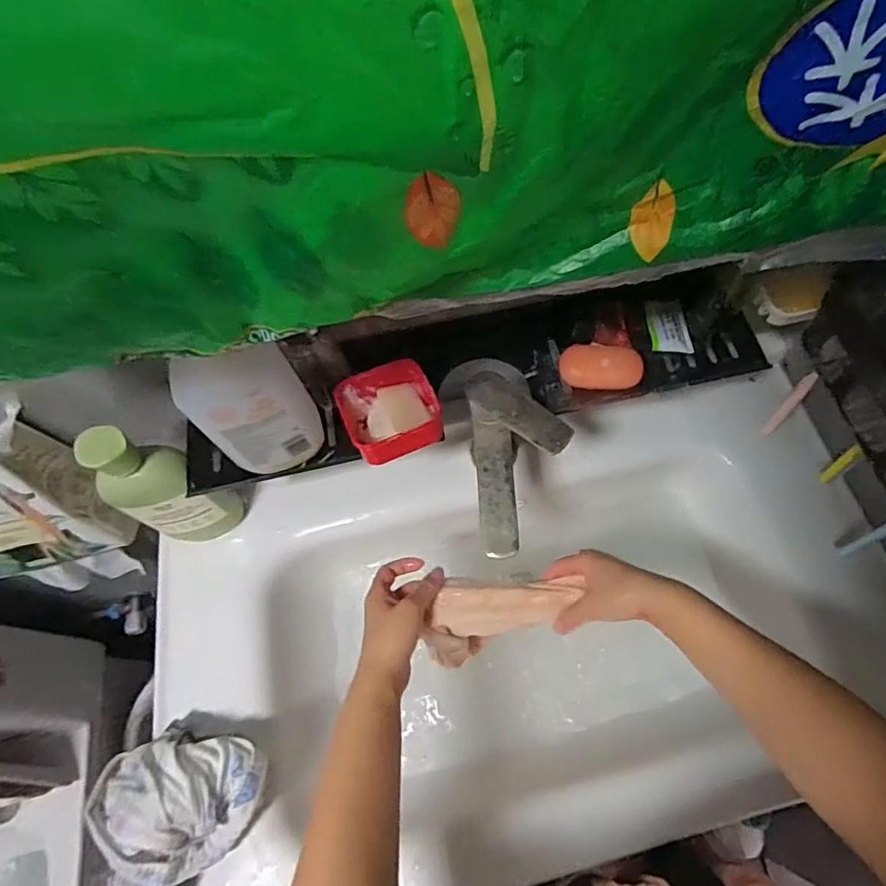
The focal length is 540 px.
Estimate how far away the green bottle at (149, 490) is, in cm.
55.9
